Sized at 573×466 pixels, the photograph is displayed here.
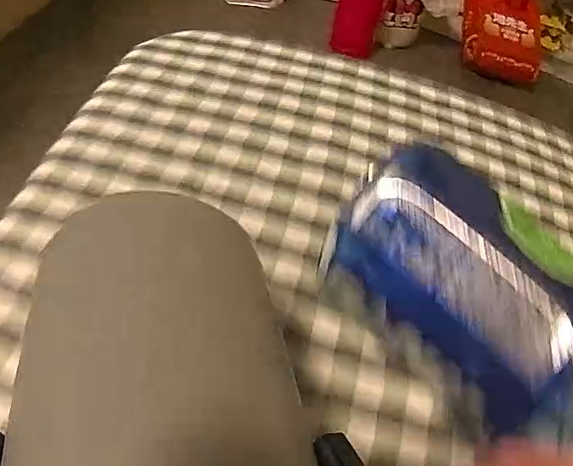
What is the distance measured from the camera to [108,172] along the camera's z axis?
0.752ft

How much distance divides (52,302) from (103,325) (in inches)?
0.77

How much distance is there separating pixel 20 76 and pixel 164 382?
129.4cm

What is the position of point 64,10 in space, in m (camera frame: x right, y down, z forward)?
(-0.634, -0.703, 1.405)

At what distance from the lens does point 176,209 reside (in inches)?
5.22

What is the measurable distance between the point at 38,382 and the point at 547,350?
0.13 metres

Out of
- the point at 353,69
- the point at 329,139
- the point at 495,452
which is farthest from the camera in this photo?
the point at 353,69

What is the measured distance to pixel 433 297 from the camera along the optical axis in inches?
5.88

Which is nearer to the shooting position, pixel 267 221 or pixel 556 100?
pixel 267 221

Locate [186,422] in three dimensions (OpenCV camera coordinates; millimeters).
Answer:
(-16, 32, 83)

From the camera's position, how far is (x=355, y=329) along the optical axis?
0.645ft

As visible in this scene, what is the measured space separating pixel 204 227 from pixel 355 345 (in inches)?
3.45

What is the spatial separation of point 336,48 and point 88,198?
4.291 feet

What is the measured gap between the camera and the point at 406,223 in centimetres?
15.4

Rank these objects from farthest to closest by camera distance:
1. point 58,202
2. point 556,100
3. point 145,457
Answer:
point 556,100 → point 58,202 → point 145,457

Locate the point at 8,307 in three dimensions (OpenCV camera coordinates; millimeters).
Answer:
(-103, 27, 175)

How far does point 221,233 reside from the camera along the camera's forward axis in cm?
13.3

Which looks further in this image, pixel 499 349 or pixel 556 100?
pixel 556 100

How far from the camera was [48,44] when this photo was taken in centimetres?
125.8

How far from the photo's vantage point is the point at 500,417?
0.14 m

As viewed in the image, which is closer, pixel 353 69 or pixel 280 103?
pixel 280 103

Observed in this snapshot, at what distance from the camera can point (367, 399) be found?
179 mm

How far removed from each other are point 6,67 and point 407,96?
1205 mm
